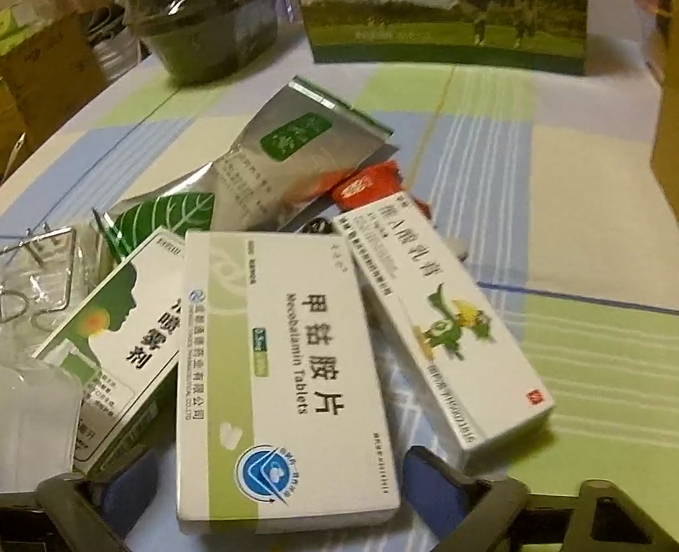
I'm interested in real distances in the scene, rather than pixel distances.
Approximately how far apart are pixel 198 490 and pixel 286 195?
0.596 feet

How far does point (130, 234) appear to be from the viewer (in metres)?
0.246

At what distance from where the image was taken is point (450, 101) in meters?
0.375

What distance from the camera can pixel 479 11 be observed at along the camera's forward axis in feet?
1.254

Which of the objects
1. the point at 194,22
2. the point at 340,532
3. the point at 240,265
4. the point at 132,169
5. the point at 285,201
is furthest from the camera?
the point at 194,22

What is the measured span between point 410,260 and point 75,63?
1.310m

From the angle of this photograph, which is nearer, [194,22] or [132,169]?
[132,169]

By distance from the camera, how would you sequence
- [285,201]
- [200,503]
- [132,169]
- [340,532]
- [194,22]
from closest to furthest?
[200,503] < [340,532] < [285,201] < [132,169] < [194,22]

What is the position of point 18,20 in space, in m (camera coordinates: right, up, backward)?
(-0.860, 0.766, -0.997)

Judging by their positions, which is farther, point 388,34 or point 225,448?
point 388,34

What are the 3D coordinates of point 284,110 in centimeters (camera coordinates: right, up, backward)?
(-3.3, 10.8, -29.8)

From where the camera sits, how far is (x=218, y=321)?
0.168m

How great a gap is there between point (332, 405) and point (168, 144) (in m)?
0.322

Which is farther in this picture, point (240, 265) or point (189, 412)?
point (240, 265)

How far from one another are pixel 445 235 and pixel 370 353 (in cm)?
10.9

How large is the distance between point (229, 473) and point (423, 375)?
78 mm

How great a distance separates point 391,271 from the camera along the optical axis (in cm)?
20.0

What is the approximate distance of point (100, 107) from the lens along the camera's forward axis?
0.507 metres

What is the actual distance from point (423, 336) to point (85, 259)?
0.179 m

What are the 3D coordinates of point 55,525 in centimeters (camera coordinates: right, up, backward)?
(-4.7, -4.2, -6.3)

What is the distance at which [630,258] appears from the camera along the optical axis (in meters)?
0.232

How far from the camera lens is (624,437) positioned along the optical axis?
6.46 inches

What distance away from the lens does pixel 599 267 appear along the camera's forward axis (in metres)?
0.230
